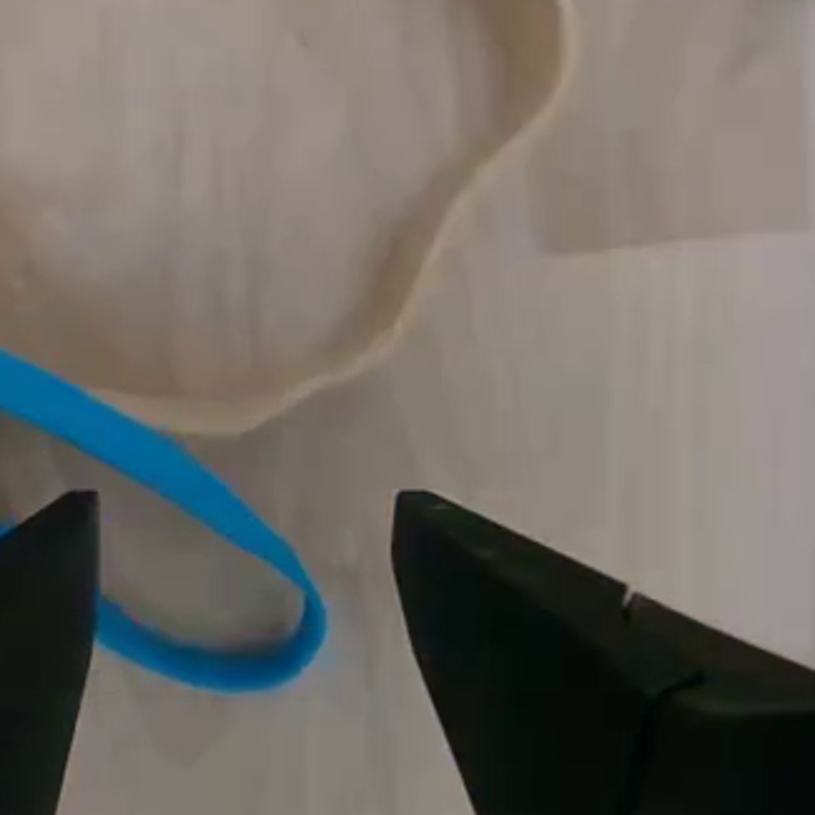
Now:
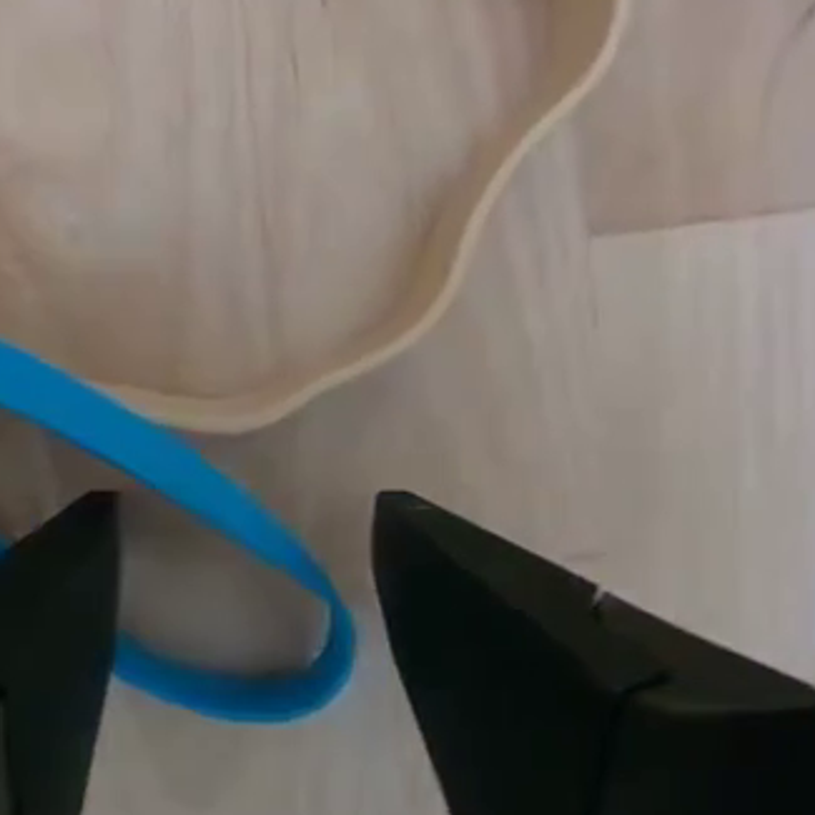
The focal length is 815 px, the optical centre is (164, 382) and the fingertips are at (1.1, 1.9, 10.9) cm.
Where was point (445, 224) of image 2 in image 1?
[410, 244]
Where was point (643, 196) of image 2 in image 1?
[591, 220]
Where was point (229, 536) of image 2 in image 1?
[213, 527]
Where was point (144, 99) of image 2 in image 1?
[138, 129]
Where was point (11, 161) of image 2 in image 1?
[17, 185]
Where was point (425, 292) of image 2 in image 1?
[392, 305]
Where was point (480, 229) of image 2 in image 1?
[441, 249]
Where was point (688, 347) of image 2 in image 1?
[631, 356]
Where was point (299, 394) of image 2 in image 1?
[281, 399]
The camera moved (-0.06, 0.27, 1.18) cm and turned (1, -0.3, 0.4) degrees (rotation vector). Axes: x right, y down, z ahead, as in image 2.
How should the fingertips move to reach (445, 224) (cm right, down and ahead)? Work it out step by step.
Match in image 1: (410, 244)
Lens distortion: small
With the camera's turn undone = (410, 244) rotated by (-1, 0.3, -0.4) degrees = (413, 257)
Parallax in y = 257 - 224 = 33 px
Pixels from centre = 257 - 382 = -125 px
Depth = (focal length * move down - pixels from centre * move ahead) / parallax = (815 * 0.27 - (-125) * 1.18) / 33 = (220.05 - (-147.5)) / 33 = 367.55 / 33 = 11.1 cm
Right of the camera = (x - centre x) * depth / focal length = (445 - 164) * 11.1 / 815 = 3.8 cm
Down from the camera = (y - centre y) * depth / focal length = (224 - 382) * 11.1 / 815 = -2.2 cm
Offset = (right, down, depth) - fingertips = (3.8, -2.2, 11.1) - (1.1, 1.9, 10.9) = (2.7, -4.1, 0.2) cm
Between the fingers? no
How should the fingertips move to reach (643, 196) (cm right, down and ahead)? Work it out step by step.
Match in image 1: (591, 220)
Lens distortion: small
With the camera's turn undone = (591, 220) rotated by (-1, 0.3, -0.4) degrees = (594, 231)
Parallax in x = 594 - 643 = -49 px
Pixels from centre = 594 - 164 = 430 px
Depth = (focal length * move right - pixels from centre * move ahead) / parallax = (815 * (-0.06) - 430 * 1.18) / (-49) = (-48.9 - 507.4) / (-49) = -556.3 / (-49) = 11.4 cm
Right of the camera = (x - centre x) * depth / focal length = (643 - 164) * 11.4 / 815 = 6.7 cm
Down from the camera = (y - centre y) * depth / focal length = (196 - 382) * 11.4 / 815 = -2.6 cm
Offset = (right, down, depth) - fingertips = (6.7, -2.6, 11.4) - (1.1, 1.9, 10.9) = (5.6, -4.5, 0.5) cm
Between the fingers? no
